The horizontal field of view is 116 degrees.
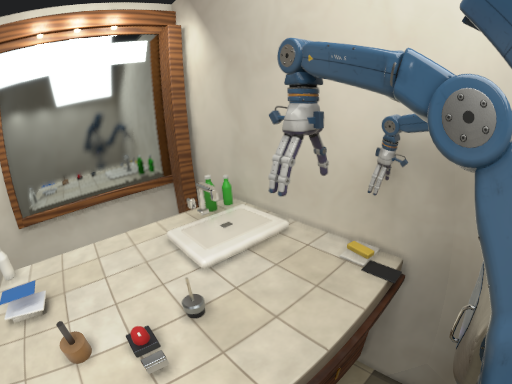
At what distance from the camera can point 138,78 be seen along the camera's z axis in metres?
1.908

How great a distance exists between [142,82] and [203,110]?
664mm

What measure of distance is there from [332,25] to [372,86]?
92.0 cm

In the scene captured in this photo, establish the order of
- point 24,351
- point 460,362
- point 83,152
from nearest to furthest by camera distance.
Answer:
point 460,362, point 24,351, point 83,152

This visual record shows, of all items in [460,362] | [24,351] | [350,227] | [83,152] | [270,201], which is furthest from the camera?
[83,152]

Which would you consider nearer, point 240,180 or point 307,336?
point 307,336

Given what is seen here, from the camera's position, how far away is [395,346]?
1090mm

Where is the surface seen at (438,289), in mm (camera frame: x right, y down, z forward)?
(813, 435, 868)

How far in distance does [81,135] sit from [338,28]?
1.970m

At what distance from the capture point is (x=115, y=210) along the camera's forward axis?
207.3cm

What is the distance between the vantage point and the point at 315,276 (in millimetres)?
966

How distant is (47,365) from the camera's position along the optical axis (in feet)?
1.596

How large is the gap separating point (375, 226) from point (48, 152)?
2300 mm

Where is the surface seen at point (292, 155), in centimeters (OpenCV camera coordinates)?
(6.3, -6.3, 43.2)

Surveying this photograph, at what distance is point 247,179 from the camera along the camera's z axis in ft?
5.638

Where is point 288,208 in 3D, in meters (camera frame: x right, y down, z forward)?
(0.192, 0.097, 1.489)

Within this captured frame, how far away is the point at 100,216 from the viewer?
1982 mm

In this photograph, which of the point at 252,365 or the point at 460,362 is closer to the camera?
the point at 460,362

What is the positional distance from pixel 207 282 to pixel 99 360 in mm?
528

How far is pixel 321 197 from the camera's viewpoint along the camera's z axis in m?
1.280

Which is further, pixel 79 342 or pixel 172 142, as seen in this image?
pixel 172 142

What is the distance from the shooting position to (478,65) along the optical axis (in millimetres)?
555

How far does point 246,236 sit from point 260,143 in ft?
1.959
